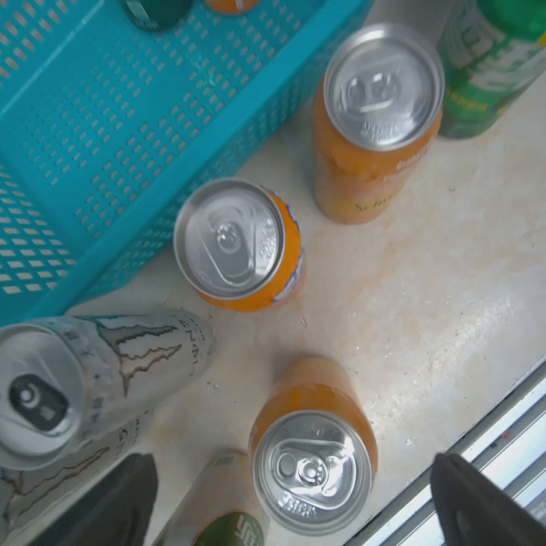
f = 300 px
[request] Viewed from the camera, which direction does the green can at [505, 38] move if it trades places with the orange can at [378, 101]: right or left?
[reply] Left
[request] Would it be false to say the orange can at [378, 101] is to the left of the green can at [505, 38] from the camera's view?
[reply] No
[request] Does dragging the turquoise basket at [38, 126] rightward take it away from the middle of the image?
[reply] No
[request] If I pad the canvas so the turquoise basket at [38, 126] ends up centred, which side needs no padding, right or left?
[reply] Right
